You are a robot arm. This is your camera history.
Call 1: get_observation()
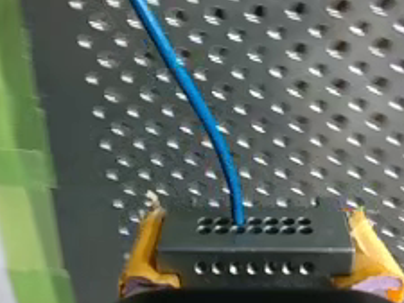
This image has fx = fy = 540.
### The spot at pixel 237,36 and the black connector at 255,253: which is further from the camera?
spot at pixel 237,36

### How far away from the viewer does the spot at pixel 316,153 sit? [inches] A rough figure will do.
11

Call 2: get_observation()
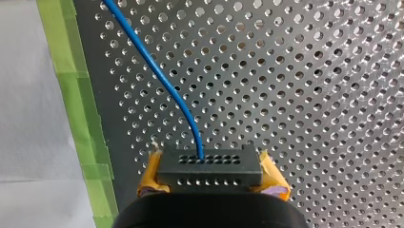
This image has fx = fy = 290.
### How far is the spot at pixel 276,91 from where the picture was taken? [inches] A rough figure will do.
13

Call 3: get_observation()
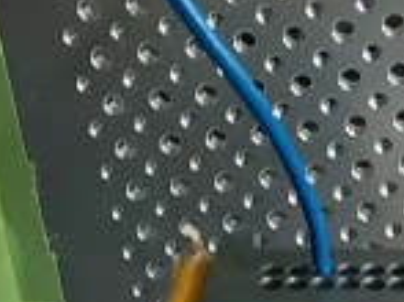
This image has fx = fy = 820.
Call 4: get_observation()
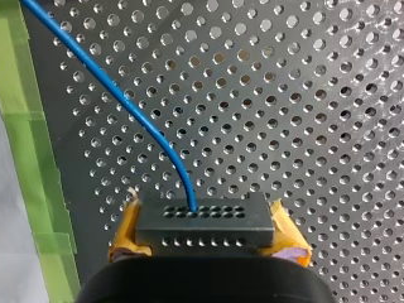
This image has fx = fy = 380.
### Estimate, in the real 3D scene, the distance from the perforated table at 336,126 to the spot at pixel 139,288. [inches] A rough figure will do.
11

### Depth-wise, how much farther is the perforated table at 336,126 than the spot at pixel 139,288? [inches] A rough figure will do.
10

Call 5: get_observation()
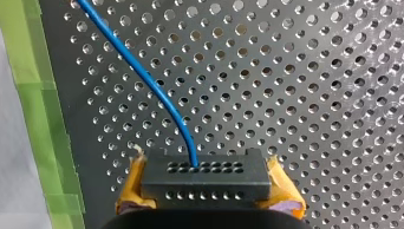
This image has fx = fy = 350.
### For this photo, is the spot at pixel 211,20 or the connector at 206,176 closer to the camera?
connector at 206,176

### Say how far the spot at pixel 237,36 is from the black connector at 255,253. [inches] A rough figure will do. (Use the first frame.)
7

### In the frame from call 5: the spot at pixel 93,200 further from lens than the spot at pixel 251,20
yes

